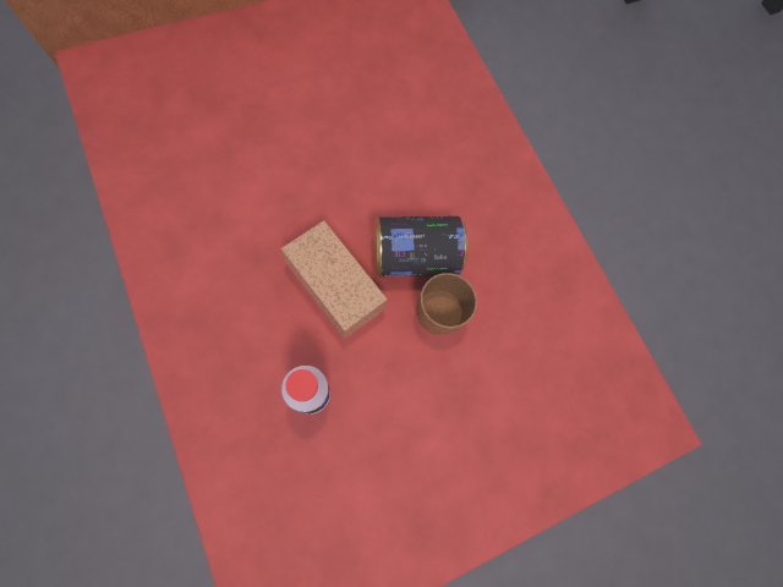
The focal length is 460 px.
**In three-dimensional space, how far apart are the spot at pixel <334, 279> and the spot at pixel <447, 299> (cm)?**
15.1 centimeters

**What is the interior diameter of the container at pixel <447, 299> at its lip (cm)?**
6.3 centimeters

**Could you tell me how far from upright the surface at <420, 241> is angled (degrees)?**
77 deg

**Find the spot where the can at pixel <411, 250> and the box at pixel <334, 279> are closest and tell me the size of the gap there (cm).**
1.4 centimeters

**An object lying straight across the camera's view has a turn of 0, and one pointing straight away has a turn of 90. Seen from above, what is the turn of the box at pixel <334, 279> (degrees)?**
51 deg

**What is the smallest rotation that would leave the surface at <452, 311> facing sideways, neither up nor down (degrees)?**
90 deg

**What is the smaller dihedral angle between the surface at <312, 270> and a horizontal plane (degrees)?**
0 deg

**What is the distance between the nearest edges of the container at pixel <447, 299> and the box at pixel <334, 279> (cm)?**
3.8 centimeters

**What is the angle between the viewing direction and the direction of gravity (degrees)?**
17 deg

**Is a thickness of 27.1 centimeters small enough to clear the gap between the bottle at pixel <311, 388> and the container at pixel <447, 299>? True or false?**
false

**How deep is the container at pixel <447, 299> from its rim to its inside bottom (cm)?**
5.4 centimeters

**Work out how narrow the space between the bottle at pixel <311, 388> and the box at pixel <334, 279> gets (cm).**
5.4 centimeters

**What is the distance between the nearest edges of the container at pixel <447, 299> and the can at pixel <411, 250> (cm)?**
0.8 centimeters

